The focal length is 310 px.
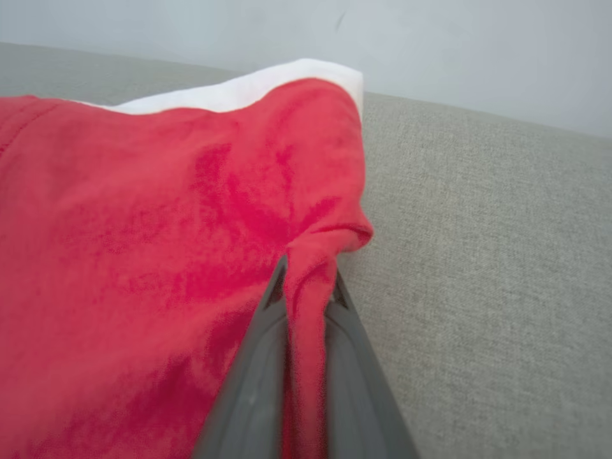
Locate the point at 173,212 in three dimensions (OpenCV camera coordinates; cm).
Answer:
(-6.0, -0.8, 14.4)

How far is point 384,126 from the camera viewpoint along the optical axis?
22.5 cm

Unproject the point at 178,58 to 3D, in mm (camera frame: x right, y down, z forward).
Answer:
(-184, -248, 475)

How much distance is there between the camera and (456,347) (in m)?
0.117

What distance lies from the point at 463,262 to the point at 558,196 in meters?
0.083

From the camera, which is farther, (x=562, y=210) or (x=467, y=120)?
(x=467, y=120)

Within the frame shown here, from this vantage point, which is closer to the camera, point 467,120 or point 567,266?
point 567,266

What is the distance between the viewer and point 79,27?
19.44 inches

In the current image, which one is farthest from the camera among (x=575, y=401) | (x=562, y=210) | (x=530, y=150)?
(x=530, y=150)

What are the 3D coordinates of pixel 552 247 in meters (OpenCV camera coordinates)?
(0.121, 0.008, 0.148)

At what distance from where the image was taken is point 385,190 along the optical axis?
177 millimetres

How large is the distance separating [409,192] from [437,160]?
1.47 inches

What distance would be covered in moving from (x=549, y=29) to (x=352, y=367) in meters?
0.404

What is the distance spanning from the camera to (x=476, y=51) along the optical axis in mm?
342

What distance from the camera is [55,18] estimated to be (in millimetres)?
496

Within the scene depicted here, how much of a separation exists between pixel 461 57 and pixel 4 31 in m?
0.737

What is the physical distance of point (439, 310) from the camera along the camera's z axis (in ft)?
0.418

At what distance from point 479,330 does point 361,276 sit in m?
0.053

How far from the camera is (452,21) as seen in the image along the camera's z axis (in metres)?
0.332

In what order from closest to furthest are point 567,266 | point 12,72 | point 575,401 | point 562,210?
point 575,401, point 567,266, point 562,210, point 12,72

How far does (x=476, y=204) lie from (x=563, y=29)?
0.278 metres

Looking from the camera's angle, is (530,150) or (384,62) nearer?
(530,150)

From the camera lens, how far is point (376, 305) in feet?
0.426
